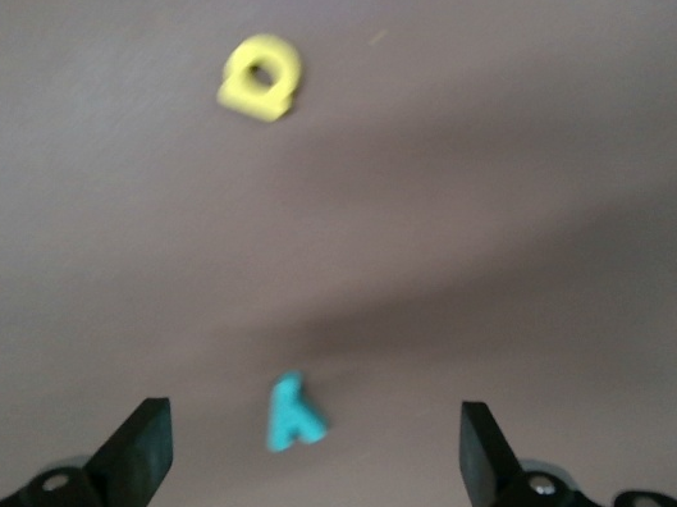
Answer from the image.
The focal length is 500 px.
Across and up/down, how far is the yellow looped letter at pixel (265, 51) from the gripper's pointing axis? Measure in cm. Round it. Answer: left 2 centimetres, then up 12 centimetres
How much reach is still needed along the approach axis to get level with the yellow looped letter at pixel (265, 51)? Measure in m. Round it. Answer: 0.03 metres
